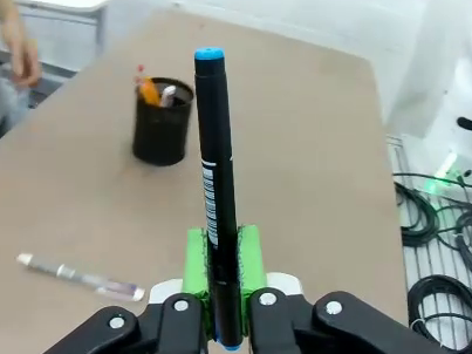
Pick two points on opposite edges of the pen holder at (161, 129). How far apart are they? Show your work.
Physical span ≈ 7.1 cm
Opposite edges: (135, 117), (187, 126)
Apparent span = √((187 − 135)² + (126 − 117)²) = 53 px
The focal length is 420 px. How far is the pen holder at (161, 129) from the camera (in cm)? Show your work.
Depth = focal length × physical span / apparent span = 420 × 7.1 / 53 = 56.3 cm
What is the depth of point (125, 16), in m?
2.265
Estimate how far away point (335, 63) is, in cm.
99.8
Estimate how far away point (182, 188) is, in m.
0.561
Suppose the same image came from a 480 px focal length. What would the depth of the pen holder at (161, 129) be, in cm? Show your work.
Depth = focal length × physical span / apparent span = 480 × 7.1 / 53 = 64.3 cm
